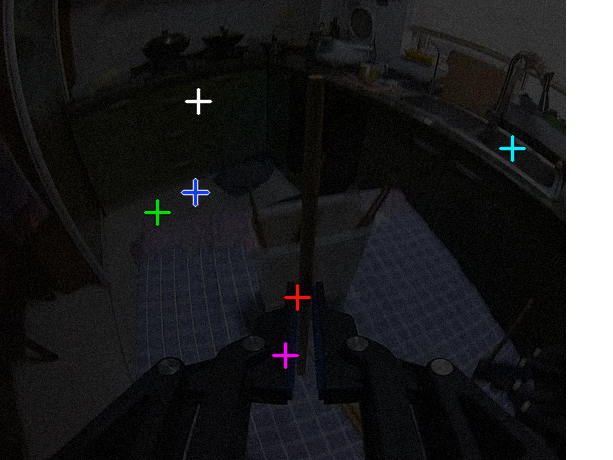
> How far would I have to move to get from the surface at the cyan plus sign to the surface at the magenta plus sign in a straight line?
About 118.0 centimetres.
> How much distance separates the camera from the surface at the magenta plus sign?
About 7.7 centimetres.
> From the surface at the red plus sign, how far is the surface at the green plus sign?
About 173.9 centimetres.
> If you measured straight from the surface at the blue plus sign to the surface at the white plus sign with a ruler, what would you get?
About 62.2 centimetres.
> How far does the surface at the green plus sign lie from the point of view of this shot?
About 163.8 centimetres.
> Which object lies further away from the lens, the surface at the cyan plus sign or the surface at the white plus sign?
The surface at the white plus sign.
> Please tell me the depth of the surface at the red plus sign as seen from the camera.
About 11.8 centimetres.
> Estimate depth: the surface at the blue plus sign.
About 179.0 centimetres.
